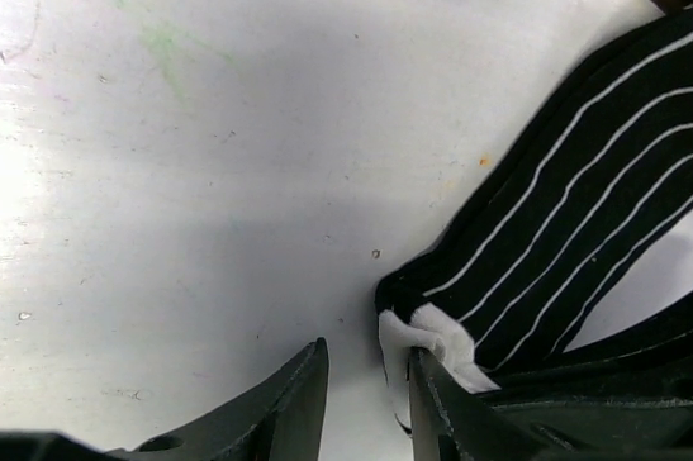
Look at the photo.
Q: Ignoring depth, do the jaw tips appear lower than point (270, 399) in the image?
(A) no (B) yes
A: (A)
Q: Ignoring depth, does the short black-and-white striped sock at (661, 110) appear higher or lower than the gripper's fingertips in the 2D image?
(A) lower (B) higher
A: (B)
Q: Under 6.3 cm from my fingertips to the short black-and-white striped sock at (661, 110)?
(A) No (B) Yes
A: (A)
